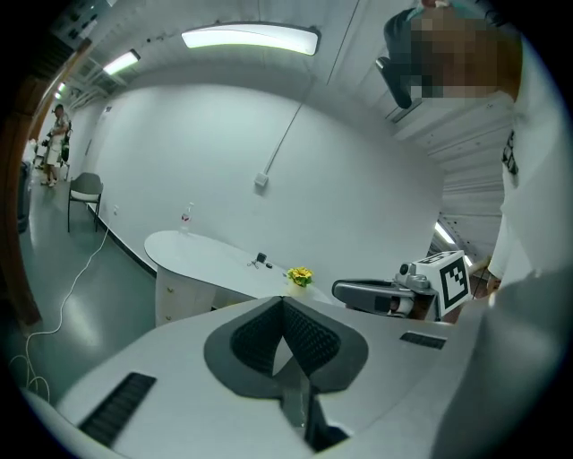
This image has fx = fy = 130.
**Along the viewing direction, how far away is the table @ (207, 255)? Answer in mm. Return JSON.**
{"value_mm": 735}

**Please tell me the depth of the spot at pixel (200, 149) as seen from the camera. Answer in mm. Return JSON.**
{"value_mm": 997}

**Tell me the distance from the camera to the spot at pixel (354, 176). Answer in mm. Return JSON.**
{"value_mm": 1040}

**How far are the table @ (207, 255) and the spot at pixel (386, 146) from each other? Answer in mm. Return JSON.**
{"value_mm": 1768}

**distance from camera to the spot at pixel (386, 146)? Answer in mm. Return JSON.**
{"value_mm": 1018}

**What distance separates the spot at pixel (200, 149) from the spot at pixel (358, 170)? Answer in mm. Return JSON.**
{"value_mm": 1412}

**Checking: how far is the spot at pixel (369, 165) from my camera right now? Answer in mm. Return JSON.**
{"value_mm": 1033}

